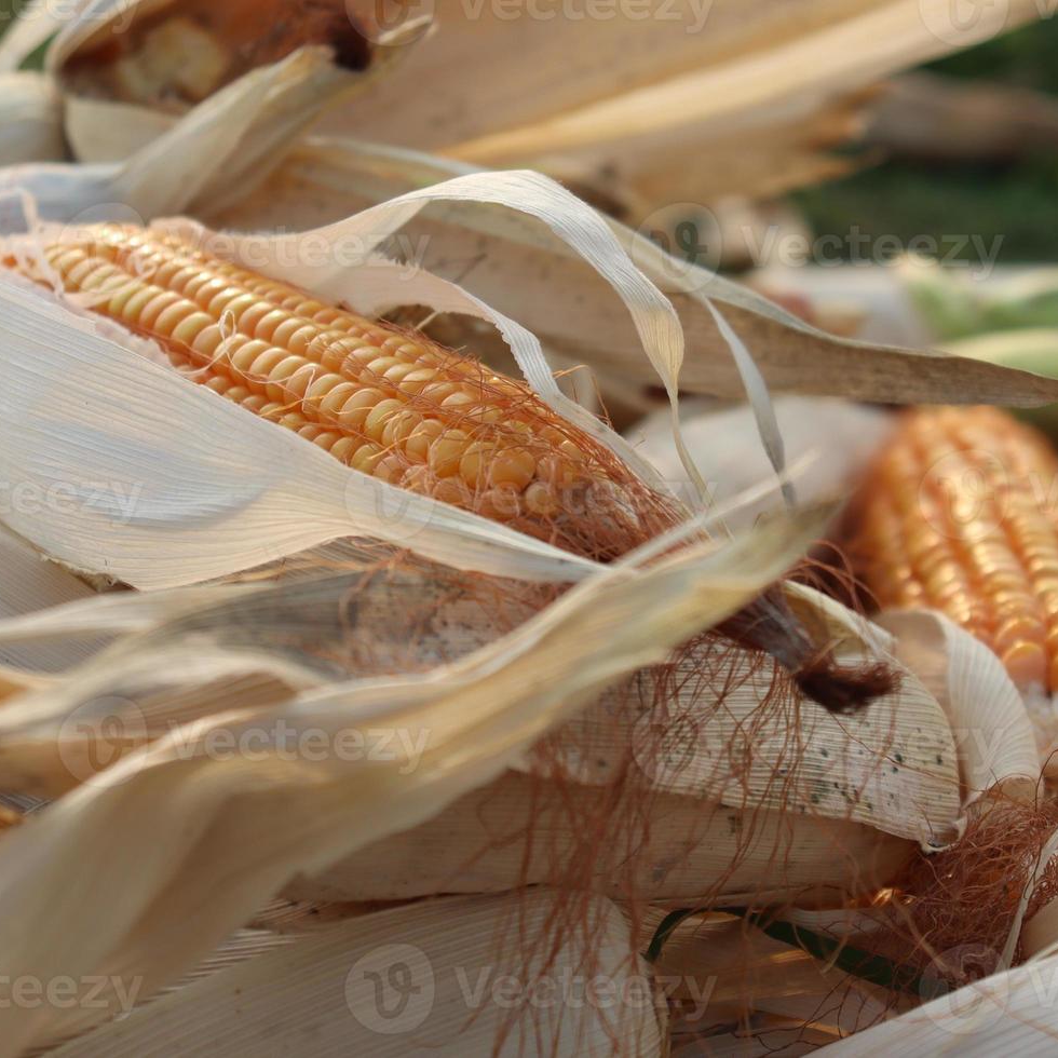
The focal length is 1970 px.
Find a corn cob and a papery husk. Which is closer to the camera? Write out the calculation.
Corn cob: at (397, 409), depth ~ 35.9 cm
Papery husk: at (599, 320), depth ~ 45.5 cm
Depths: 35.9 < 45.5
Closer to the camera: corn cob
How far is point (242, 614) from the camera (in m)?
0.319
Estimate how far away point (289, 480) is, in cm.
34.4
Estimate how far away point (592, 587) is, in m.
0.310
